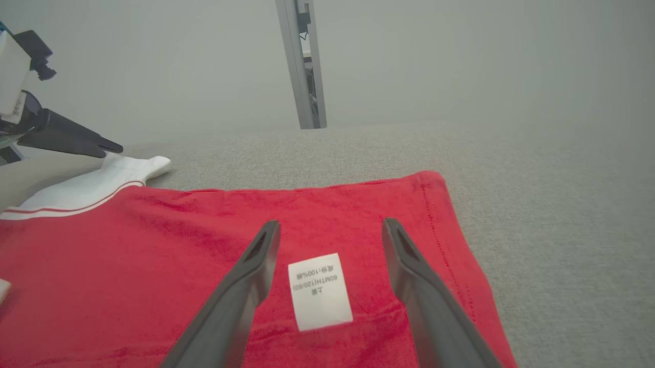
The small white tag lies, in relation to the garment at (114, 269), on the right side of it in the image.
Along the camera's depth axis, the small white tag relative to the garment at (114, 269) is closer.
